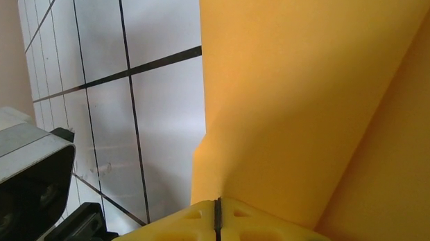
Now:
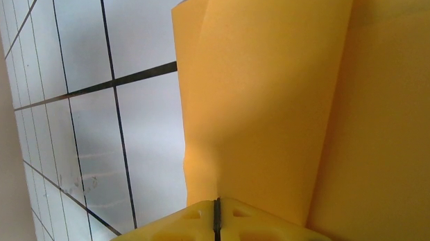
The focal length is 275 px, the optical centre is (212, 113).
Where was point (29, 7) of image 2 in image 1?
[50, 2]
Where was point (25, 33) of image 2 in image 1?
[45, 28]
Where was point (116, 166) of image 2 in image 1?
[130, 151]
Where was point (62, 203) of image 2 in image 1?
[77, 188]
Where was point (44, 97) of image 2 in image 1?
[62, 89]
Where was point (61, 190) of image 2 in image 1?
[76, 177]
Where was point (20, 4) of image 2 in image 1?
[41, 0]
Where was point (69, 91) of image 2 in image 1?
[86, 81]
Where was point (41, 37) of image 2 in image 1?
[61, 31]
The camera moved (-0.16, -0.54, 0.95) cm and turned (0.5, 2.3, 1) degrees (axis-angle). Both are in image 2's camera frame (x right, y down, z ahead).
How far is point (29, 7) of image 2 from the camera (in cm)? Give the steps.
Match in image 1: (50, 2)
Lens distortion: small
Corrected for the turn = (50, 2) rotated by (-0.5, -2.3, -1) degrees = (33, 5)
Shift in x = 33 - 29 = 4 px, too small to triangulate
Depth ≈ 29.6 cm
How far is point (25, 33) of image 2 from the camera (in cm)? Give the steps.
Match in image 1: (45, 28)
Lens distortion: small
Corrected for the turn = (45, 28) rotated by (-0.5, -2.3, -1) degrees = (28, 32)
Shift in x = 28 - 25 = 3 px, too small to triangulate
Depth ≈ 33.5 cm
